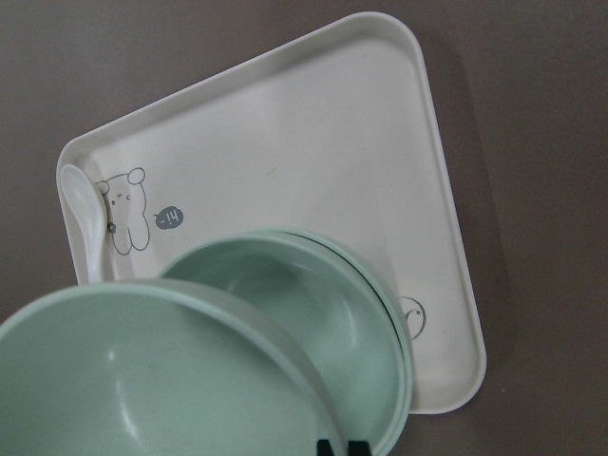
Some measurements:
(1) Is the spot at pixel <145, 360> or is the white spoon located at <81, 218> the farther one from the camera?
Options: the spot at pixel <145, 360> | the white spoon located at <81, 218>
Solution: the white spoon located at <81, 218>
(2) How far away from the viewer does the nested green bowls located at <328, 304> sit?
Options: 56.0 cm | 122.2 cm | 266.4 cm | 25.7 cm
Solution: 25.7 cm
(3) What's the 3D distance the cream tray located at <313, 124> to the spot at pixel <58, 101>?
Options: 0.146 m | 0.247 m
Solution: 0.247 m
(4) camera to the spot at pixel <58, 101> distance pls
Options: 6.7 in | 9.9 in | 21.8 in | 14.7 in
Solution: 14.7 in
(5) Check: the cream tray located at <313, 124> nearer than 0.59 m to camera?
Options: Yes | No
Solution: Yes
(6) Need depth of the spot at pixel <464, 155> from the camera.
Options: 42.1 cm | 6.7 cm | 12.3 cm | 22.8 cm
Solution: 22.8 cm
